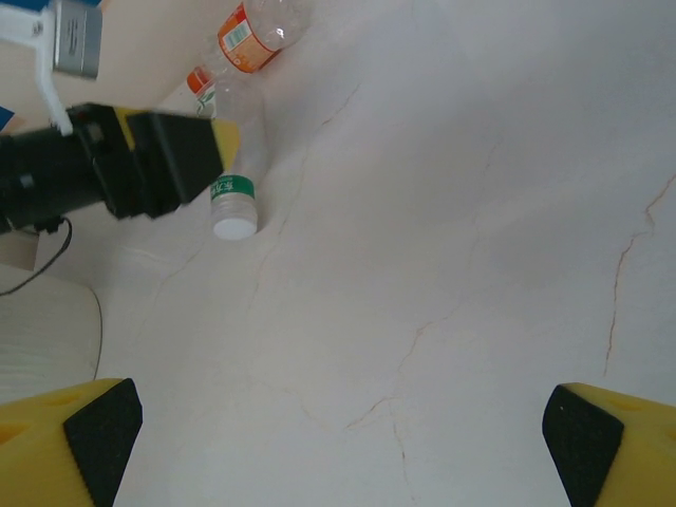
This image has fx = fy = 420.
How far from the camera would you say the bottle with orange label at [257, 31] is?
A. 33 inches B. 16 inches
B
